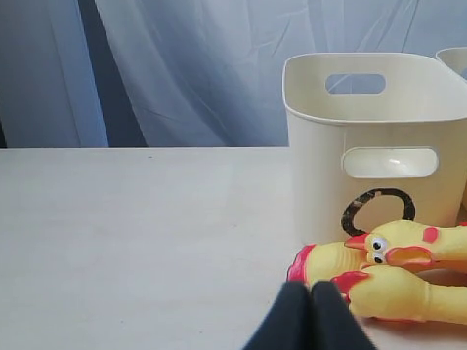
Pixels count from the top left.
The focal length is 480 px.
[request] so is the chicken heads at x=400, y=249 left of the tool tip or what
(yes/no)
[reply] No.
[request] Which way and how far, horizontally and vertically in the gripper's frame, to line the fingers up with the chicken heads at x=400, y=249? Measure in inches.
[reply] Right 2.7 inches, then down 3.8 inches.
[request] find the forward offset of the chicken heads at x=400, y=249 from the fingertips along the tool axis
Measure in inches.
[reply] Roughly 8.5 inches.
